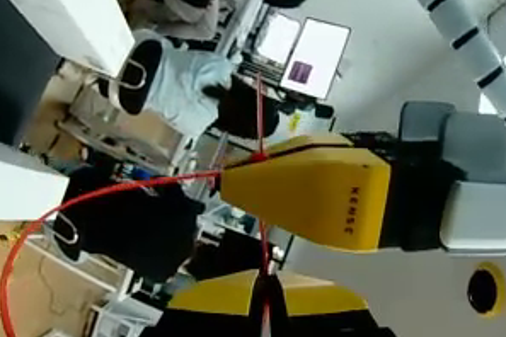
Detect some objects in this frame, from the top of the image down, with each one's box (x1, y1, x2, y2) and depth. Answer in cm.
computer monitor: [256, 10, 302, 66], 266.3 cm
computer monitor: [279, 19, 351, 100], 255.7 cm

